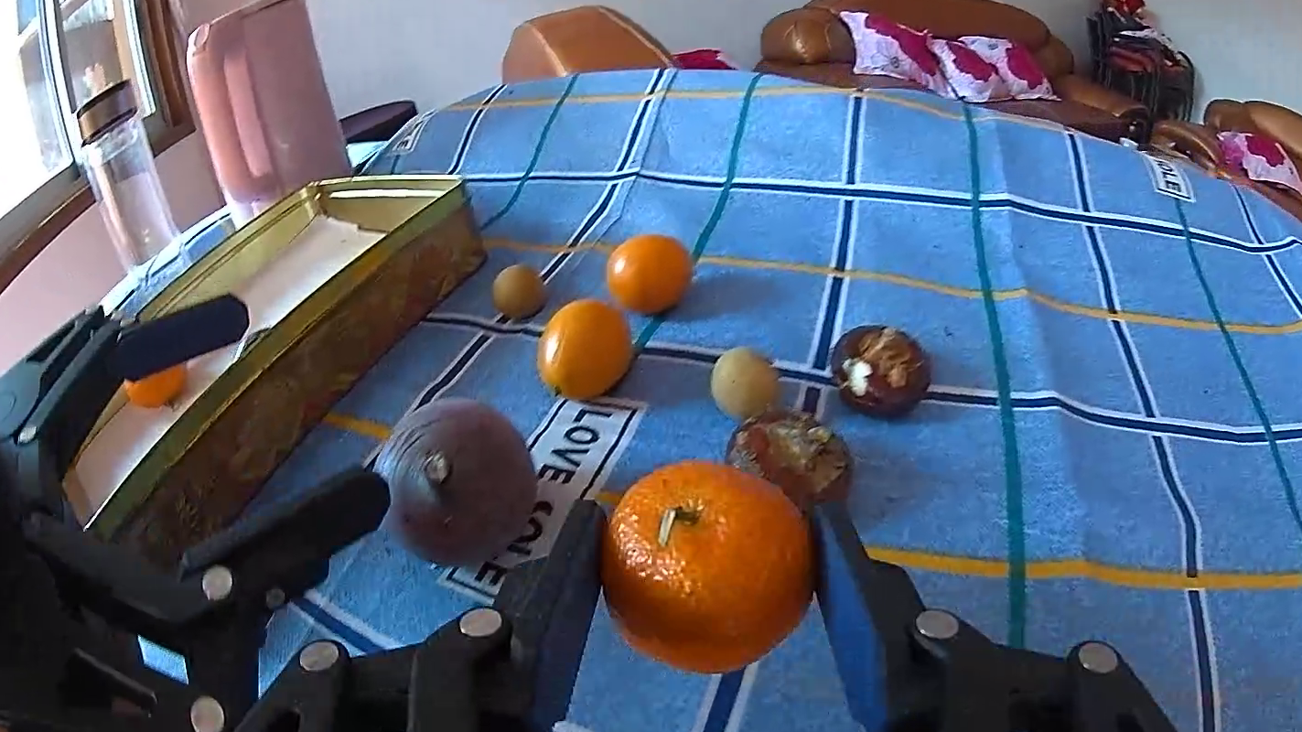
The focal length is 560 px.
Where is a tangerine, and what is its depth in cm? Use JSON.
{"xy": [705, 563], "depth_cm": 9.5}
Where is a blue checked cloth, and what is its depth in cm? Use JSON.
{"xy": [1063, 382], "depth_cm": 20.5}
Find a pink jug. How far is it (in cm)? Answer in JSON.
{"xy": [257, 107], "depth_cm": 31.6}
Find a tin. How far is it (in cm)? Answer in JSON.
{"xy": [377, 188], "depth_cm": 32.8}
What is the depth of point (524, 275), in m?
0.260
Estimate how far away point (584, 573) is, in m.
0.095
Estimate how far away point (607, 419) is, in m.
0.211
